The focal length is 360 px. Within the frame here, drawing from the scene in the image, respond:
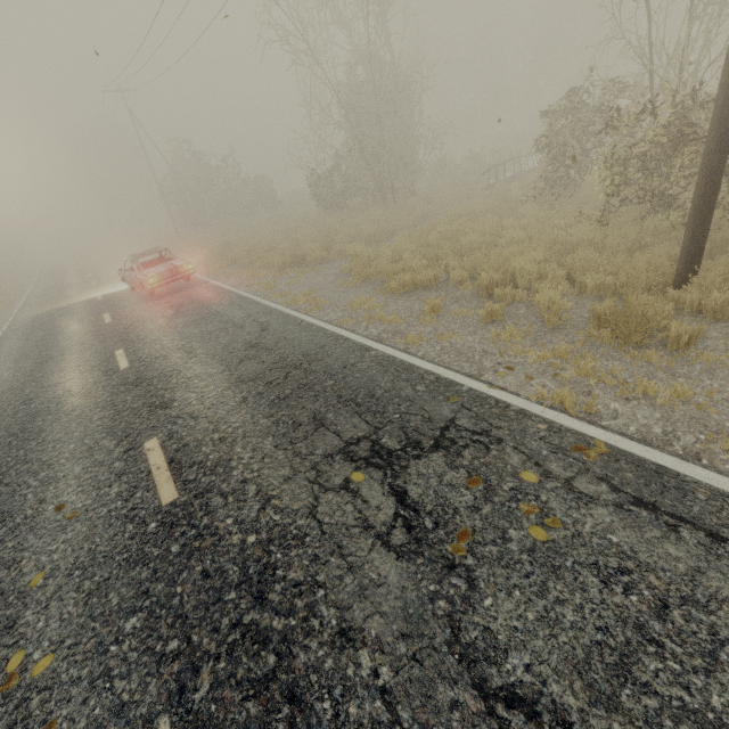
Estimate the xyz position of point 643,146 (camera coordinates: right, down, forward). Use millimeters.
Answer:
(5781, -4528, 7566)

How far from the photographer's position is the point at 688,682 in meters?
1.95

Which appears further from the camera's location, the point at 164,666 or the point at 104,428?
the point at 104,428

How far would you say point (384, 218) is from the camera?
16406mm

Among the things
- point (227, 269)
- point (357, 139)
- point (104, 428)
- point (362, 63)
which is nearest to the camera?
point (104, 428)

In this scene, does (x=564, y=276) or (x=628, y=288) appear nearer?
(x=628, y=288)

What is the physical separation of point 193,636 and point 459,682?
1.91 metres

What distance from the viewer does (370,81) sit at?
19.4 meters

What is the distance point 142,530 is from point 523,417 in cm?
415

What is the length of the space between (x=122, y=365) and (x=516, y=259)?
28.0 feet

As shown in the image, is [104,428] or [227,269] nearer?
[104,428]

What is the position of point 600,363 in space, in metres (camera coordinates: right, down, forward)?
(3.09, -0.01, 4.76)

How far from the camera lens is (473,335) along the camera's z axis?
20.2 feet

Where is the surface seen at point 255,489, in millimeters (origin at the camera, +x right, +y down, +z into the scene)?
(-1147, 1315, 3842)

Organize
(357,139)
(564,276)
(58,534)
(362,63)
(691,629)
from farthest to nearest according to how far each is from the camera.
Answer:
1. (362,63)
2. (357,139)
3. (564,276)
4. (58,534)
5. (691,629)

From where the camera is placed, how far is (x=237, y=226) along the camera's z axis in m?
28.2

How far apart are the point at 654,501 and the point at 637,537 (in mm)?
405

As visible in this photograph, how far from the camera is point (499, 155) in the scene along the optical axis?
20.4m

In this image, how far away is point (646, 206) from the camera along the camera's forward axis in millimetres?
8391

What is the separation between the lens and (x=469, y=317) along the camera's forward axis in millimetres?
6758

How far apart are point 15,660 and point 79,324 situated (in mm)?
12148
